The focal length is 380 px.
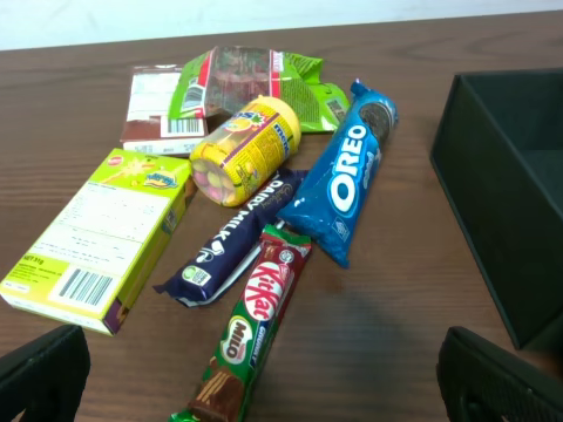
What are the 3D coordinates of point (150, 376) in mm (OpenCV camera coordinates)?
(-76, 97, 217)

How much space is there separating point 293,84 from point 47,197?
0.255 meters

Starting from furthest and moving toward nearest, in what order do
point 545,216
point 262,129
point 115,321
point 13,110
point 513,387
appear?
point 13,110 > point 262,129 > point 115,321 > point 545,216 > point 513,387

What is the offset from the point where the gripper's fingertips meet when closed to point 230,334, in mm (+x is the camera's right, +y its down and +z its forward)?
(-22, 35, 115)

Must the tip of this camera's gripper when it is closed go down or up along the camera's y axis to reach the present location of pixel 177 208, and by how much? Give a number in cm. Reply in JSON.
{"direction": "up", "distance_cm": 3.6}

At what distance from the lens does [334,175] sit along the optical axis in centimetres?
27.2

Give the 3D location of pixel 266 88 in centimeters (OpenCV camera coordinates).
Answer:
(-1.5, -12.3, 38.3)

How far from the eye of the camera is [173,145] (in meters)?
0.326

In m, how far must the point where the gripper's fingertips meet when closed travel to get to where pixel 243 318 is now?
0.126

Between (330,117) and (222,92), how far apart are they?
0.352 feet

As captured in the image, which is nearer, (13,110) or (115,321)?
(115,321)

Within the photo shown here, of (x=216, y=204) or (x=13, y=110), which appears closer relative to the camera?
(x=216, y=204)

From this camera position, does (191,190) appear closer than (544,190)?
No

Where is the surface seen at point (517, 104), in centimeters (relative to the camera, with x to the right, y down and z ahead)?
(18.5, -8.3, 30.8)

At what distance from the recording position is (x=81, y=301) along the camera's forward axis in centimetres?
22.3

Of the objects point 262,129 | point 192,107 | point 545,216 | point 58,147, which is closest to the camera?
point 545,216

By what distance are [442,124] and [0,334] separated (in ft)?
1.173

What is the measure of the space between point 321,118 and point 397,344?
0.708 ft

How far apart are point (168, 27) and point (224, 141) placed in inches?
15.55

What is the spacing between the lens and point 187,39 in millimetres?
549

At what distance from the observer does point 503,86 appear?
294 mm

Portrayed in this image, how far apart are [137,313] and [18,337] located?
0.077 meters

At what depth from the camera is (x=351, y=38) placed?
1.730ft

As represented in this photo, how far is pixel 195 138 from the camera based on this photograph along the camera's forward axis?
0.330m

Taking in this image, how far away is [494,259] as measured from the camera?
0.810ft

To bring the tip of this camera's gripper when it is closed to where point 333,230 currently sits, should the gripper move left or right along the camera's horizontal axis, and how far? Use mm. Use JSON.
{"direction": "right", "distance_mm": 39}

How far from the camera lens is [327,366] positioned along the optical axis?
8.66 inches
